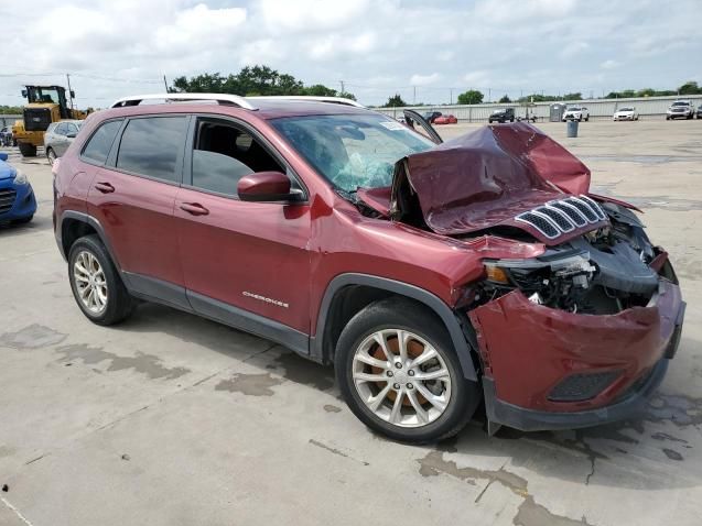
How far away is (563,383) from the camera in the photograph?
2.57m

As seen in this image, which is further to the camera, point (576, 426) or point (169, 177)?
point (169, 177)

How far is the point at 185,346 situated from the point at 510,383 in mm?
2651

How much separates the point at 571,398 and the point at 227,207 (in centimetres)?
220

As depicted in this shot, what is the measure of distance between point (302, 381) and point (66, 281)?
369 centimetres

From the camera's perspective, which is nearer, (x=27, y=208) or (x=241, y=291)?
(x=241, y=291)

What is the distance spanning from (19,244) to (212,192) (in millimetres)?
5651

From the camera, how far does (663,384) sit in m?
3.65

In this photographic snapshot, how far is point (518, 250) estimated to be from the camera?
263cm

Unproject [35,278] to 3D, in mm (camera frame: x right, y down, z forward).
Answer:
(-3400, 172, 6363)

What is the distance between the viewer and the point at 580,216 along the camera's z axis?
3040 millimetres

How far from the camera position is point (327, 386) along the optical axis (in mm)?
3736

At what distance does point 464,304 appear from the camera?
8.67 feet

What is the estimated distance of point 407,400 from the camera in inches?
119

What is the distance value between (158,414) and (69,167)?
2453 mm

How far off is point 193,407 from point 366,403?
3.61ft

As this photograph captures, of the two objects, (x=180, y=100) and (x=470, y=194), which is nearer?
(x=470, y=194)

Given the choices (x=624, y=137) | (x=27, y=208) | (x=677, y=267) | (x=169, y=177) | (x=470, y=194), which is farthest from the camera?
(x=624, y=137)

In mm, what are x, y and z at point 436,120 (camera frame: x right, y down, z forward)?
(7970, -13232, 54648)

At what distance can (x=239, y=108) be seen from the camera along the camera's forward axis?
3694mm

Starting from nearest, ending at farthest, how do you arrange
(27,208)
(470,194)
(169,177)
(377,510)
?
1. (377,510)
2. (470,194)
3. (169,177)
4. (27,208)

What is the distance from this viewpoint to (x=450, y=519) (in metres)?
2.50

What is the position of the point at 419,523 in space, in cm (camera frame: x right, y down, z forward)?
(29, 110, 249)
